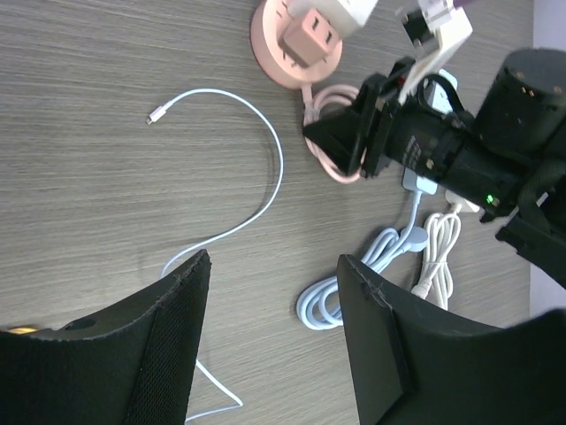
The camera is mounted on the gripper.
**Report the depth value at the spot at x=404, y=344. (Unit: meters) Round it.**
0.07 m.

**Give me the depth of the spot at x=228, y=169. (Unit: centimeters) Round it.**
36 cm.

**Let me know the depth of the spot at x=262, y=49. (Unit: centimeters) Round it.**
35 cm.

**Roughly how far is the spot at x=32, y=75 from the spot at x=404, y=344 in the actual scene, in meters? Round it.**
0.33 m.

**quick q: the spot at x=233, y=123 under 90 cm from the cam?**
Yes.

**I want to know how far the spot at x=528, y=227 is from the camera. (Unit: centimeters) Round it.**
24 cm.

